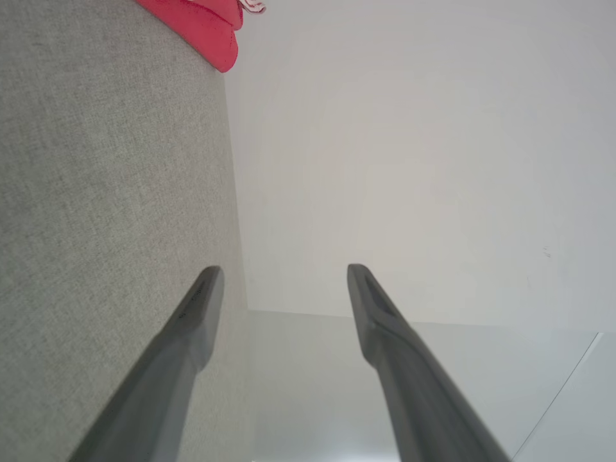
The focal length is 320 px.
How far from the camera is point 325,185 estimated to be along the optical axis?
2.138ft

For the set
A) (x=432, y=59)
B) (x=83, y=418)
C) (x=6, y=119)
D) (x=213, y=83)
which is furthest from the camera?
(x=432, y=59)

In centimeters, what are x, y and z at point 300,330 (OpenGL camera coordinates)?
(-2.1, -26.4, -84.8)

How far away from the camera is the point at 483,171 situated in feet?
1.952

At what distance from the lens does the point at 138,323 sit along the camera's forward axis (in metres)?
0.185

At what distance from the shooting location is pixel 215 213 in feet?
1.010

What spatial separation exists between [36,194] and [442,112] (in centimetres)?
59.3

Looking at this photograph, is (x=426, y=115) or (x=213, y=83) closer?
(x=213, y=83)

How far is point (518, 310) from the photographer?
72.3 cm

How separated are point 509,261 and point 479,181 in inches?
7.59

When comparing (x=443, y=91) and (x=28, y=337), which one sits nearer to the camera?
(x=28, y=337)

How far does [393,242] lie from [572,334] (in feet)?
1.531

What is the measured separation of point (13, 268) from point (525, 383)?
1020mm

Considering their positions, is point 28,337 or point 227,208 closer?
point 28,337

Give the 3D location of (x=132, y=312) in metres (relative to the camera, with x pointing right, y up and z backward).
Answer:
(-0.102, -0.047, -0.179)

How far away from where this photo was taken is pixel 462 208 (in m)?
0.633

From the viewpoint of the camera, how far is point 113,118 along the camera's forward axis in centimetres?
15.3

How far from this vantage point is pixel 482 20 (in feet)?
1.597

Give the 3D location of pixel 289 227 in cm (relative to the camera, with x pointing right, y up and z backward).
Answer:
(-4.2, 0.8, -70.6)

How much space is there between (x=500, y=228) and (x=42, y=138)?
2.348 feet

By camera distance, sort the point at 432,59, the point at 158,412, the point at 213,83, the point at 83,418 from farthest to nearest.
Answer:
the point at 432,59
the point at 213,83
the point at 83,418
the point at 158,412

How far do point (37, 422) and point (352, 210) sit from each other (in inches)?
23.48

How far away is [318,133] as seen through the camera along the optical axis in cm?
60.6
